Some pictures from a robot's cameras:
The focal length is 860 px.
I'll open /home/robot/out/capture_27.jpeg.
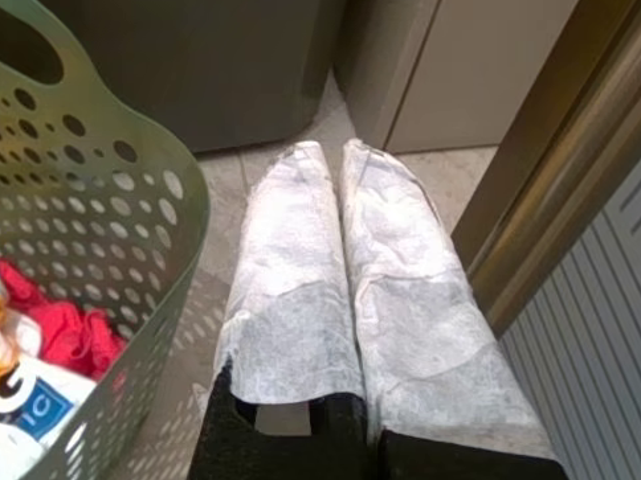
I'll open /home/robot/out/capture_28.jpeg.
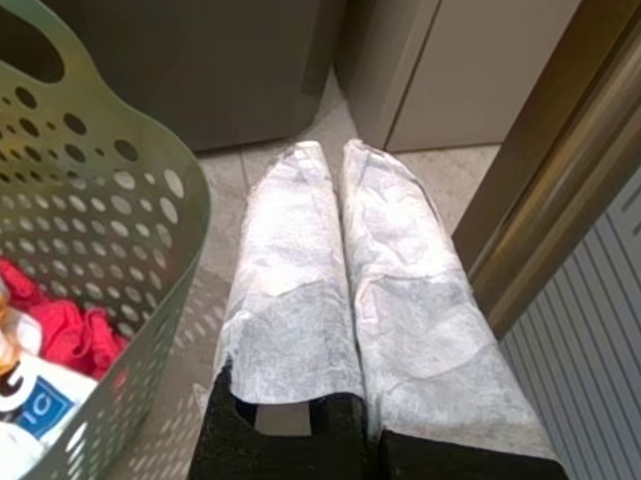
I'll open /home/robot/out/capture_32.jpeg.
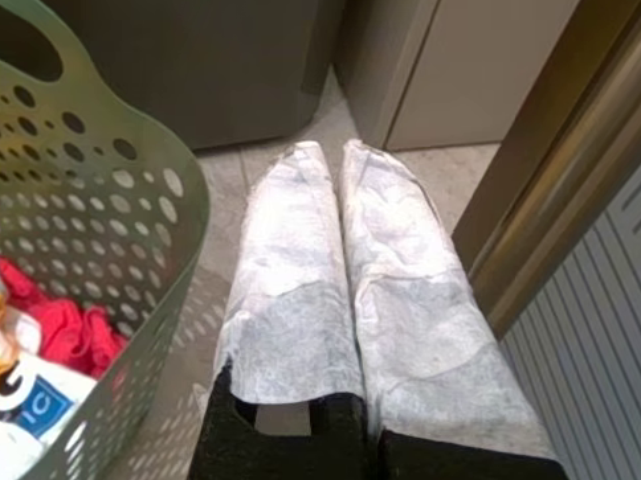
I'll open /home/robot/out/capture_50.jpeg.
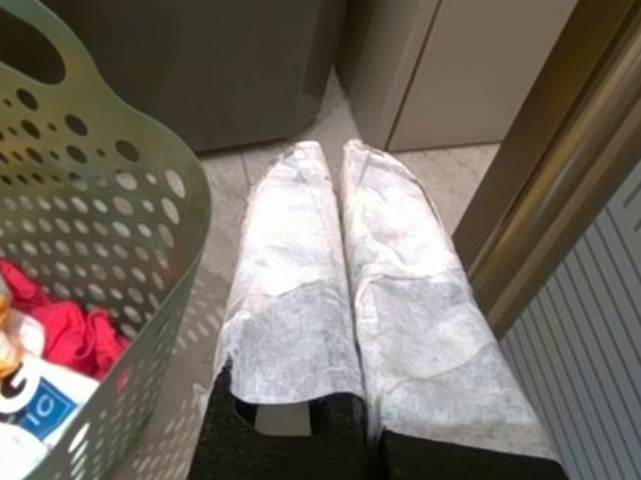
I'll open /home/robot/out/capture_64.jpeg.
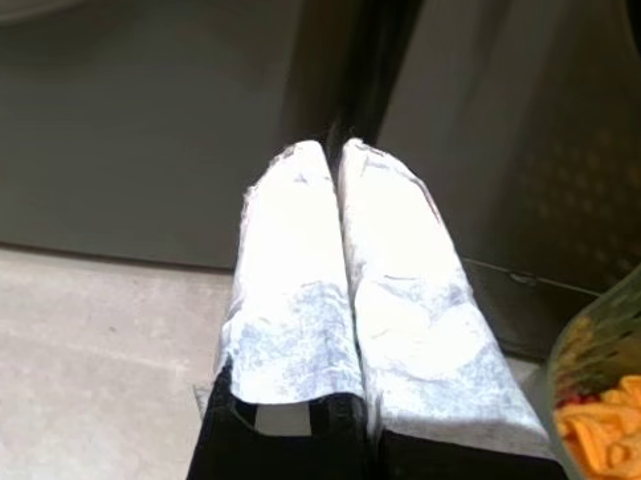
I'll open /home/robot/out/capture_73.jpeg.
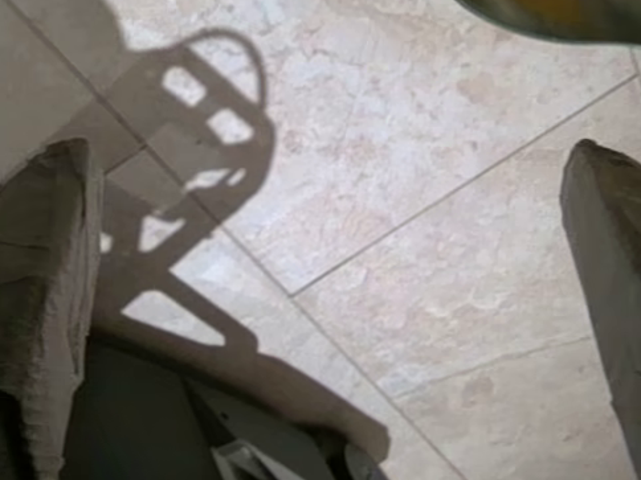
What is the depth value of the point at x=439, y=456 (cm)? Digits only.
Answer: 106.2
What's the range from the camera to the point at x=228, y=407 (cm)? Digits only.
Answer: 77.8
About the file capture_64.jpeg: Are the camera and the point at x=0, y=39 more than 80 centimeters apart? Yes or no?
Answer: no
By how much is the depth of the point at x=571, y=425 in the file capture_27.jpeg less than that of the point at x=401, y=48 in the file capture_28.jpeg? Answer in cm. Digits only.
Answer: 37.6
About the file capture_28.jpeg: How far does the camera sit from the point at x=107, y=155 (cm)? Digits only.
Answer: 56.2
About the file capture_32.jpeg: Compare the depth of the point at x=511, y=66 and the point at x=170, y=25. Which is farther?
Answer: point at x=511, y=66
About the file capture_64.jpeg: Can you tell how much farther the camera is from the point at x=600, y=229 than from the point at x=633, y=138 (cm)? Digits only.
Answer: 8.6
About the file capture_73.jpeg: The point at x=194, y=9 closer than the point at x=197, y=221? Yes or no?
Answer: yes
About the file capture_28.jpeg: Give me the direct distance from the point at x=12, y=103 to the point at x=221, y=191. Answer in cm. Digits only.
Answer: 32.6
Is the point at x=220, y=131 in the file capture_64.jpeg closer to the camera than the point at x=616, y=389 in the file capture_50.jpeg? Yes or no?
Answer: no
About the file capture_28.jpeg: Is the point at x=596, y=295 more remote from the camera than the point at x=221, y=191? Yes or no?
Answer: no
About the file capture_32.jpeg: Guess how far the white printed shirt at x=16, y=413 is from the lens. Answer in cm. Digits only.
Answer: 63.4
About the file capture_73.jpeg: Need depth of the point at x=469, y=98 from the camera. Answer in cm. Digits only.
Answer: 70.4
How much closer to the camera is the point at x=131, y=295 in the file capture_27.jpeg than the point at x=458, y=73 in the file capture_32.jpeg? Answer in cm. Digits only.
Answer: 15.6
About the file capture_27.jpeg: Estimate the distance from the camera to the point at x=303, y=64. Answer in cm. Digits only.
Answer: 81.2
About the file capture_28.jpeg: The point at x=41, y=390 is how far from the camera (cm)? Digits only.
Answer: 63.7
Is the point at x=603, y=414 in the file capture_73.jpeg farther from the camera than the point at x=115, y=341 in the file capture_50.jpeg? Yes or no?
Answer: yes
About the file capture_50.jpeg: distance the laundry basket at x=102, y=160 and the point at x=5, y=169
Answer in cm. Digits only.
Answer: 12.3
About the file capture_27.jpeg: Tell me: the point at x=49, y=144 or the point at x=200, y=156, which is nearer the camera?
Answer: point at x=49, y=144
